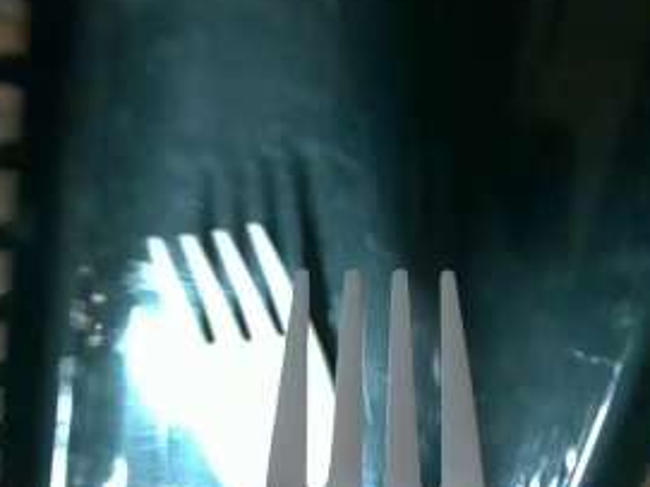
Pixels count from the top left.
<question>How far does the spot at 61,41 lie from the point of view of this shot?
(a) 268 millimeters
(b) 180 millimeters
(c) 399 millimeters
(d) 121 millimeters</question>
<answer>(d) 121 millimeters</answer>
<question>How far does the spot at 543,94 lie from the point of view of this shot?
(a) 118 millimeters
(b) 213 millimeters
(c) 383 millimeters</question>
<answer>(a) 118 millimeters</answer>
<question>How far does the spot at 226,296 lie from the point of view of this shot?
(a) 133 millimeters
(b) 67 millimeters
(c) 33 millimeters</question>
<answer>(a) 133 millimeters</answer>
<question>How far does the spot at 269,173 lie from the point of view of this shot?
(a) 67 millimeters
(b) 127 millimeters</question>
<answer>(b) 127 millimeters</answer>
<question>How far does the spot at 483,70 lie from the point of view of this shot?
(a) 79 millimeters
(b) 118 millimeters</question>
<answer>(b) 118 millimeters</answer>
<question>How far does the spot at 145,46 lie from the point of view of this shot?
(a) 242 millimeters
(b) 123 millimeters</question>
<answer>(b) 123 millimeters</answer>
